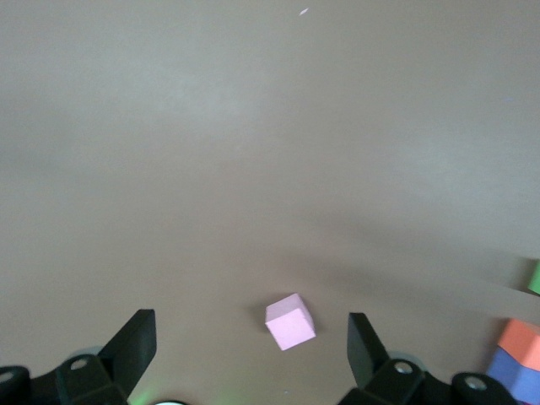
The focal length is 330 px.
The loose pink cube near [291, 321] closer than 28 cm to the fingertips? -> nope
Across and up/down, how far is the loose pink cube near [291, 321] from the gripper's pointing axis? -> right by 4.1 cm; down by 16.4 cm
